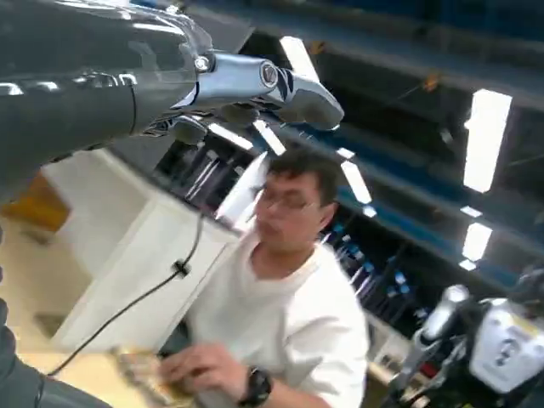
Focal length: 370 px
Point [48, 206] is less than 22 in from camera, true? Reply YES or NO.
NO
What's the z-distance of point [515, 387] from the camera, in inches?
It's roughly 62.6 in from the lens.
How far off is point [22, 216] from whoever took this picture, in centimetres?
I'd estimate 78.1 cm.
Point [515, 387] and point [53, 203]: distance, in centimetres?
Roughly 189.4 cm in a straight line.
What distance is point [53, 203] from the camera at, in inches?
Roughly 32.3 in.
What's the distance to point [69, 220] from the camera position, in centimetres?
Depth: 85.2 cm.
